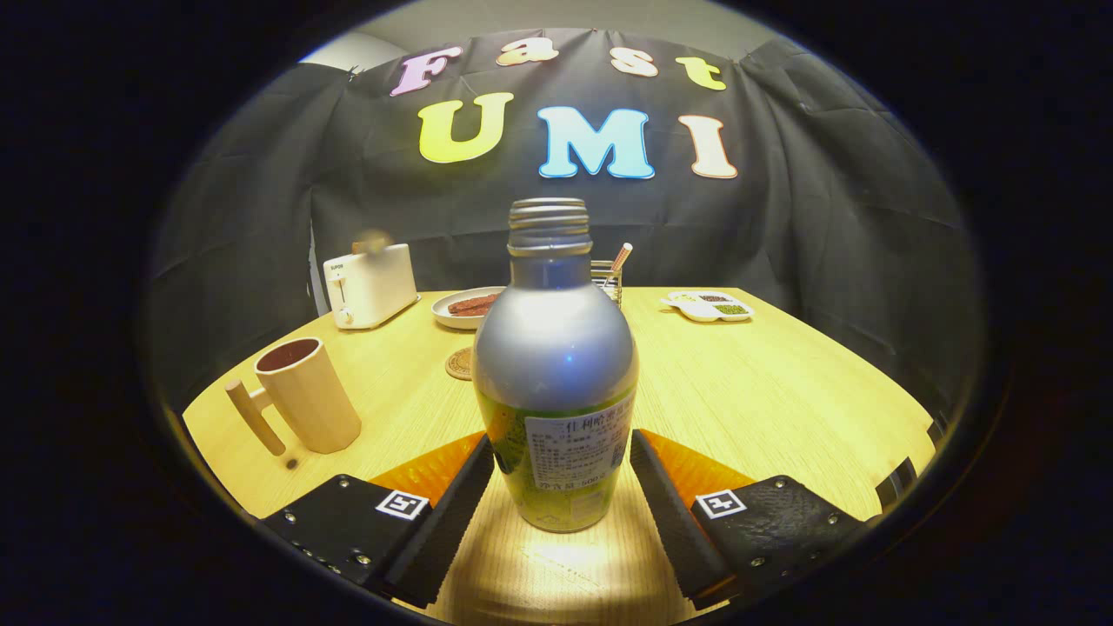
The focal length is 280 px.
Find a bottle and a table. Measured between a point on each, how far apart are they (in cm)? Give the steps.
Bottle: at (556, 373), depth ~ 8.4 cm
Table: at (782, 391), depth ~ 22.4 cm
Difference in the image plane ~ 23.7 cm
Depth difference = 22.4 - 8.4 = 14.0 cm
Distance = sqrt(difference in the image plane**2 + depth difference**2) = sqrt(23.7**2 + 14.0**2) = 27.5 cm
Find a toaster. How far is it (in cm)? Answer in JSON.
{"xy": [370, 283], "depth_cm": 46.5}
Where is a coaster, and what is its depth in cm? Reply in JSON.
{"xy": [461, 362], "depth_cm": 33.6}
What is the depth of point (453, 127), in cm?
63.1
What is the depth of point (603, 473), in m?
0.108
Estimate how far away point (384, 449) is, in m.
0.195
